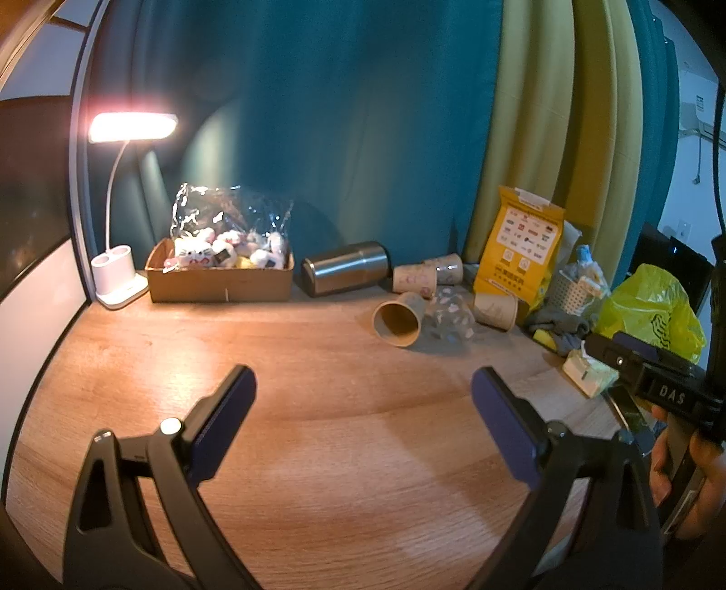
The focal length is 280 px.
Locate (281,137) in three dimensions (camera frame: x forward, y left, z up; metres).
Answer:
(0.415, 0.138, 0.272)

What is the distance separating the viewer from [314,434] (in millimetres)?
261

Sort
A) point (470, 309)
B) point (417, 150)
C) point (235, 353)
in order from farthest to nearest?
point (470, 309) → point (417, 150) → point (235, 353)

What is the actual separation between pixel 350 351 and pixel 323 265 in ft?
0.542

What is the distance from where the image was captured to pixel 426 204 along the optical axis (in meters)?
0.568

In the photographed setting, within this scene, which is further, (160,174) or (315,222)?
(315,222)

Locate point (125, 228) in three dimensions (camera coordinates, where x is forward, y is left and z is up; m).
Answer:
(0.367, 0.435, 0.122)

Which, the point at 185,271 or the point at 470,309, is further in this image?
the point at 470,309

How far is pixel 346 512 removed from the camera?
0.624ft

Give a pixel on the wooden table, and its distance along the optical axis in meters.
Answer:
(317, 354), 0.369 meters

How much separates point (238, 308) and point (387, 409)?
10.97 inches

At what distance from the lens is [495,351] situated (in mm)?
433

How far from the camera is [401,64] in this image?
384 mm

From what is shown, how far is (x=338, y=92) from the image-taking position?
39.7 centimetres

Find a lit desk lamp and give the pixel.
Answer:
(131, 129)

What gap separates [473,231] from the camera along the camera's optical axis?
0.656 m

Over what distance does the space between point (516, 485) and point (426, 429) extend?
0.437ft

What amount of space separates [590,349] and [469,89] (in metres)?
0.557

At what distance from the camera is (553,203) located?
64.0cm
